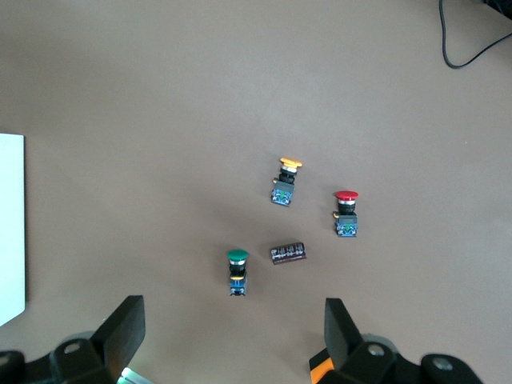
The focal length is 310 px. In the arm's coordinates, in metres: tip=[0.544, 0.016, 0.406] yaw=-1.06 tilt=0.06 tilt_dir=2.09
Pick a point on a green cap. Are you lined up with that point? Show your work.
Green cap: at (237, 255)
Going straight down, the gripper lands at: (263, 199)
Error right in the image ≈ -0.047 m
Error up in the image ≈ -0.099 m
Image right, in the arm's axes = (cos(yaw), sin(yaw)) = (cos(-1.06), sin(-1.06)) = (0.489, -0.872)
Image up, in the arm's axes = (-sin(yaw), cos(yaw)) = (0.872, 0.489)
Move = error right * image right + error up * image up = -0.047 * (0.489, -0.872) + (-0.099) * (0.872, 0.489) = (-0.109, -0.007) m
Goal = tip + move = (0.544, 0.016) + (-0.109, -0.007) = (0.435, 0.009) m
Distance to move = sqrt((-0.109)^2 + (-0.007)^2) = 0.109 m
Lined up (within 0.02 m)? 0.109 >= 0.02, so no
